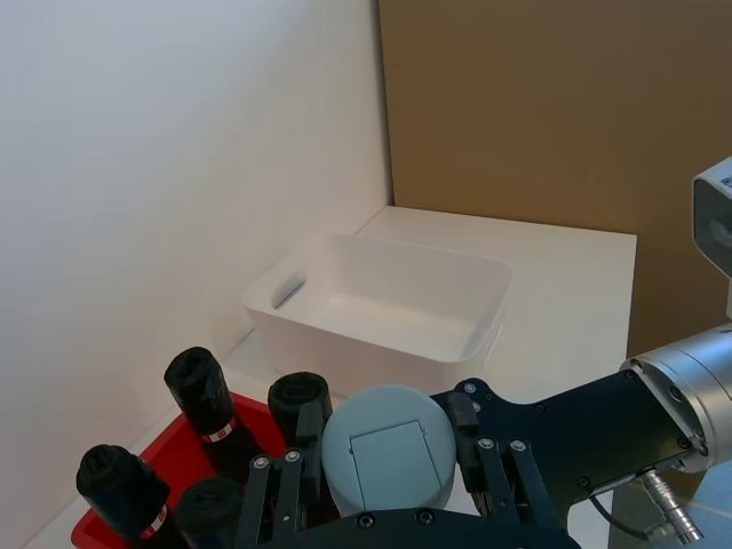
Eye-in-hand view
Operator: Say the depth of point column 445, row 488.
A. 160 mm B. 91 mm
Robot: A.
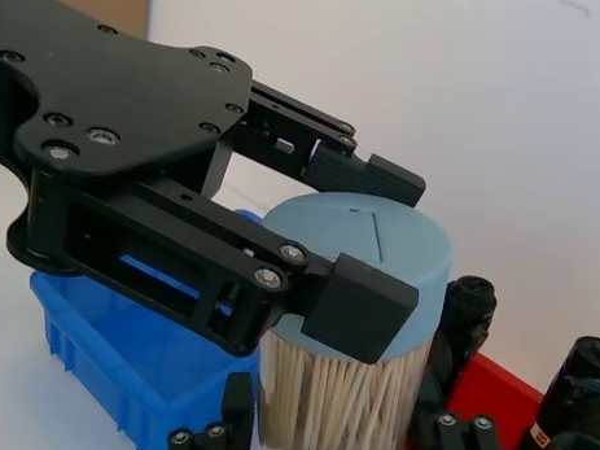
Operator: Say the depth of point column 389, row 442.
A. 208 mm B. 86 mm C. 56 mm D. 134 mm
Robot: D.
